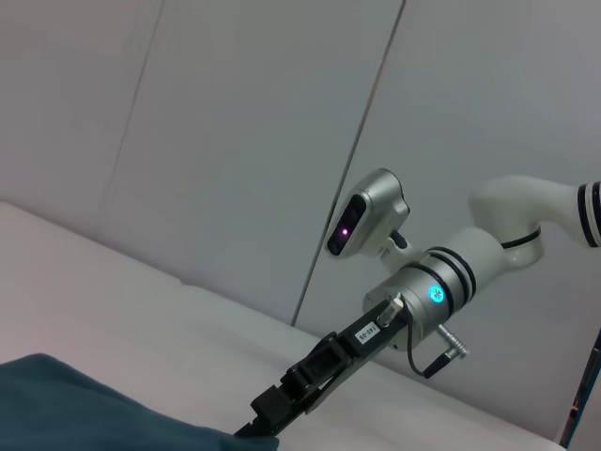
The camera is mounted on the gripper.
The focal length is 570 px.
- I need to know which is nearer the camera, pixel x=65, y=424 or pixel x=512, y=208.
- Pixel x=65, y=424.
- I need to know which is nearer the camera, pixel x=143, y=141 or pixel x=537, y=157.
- Pixel x=537, y=157.
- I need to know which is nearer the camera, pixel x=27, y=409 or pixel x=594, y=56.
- Pixel x=27, y=409.
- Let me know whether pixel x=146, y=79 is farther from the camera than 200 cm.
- No.
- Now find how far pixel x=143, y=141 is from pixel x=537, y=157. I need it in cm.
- 60.6 cm.
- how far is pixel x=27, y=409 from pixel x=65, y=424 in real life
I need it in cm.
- 3.1 cm.
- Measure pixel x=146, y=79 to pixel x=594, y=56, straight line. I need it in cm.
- 66.4 cm.
